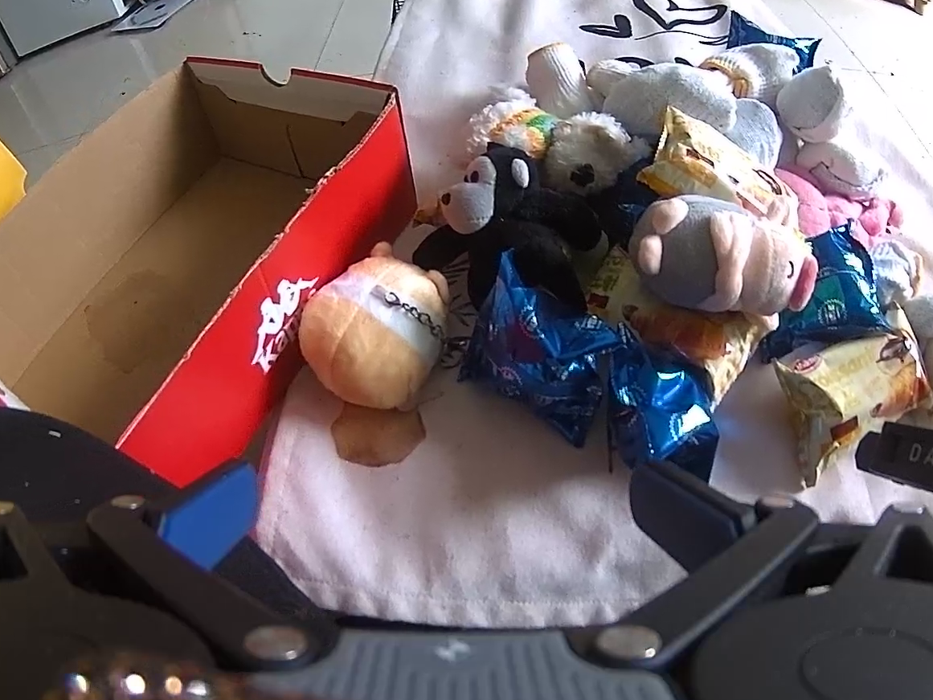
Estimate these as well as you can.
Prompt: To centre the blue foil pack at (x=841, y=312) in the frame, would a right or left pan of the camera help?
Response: right

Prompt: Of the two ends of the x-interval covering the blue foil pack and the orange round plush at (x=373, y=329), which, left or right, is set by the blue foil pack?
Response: right

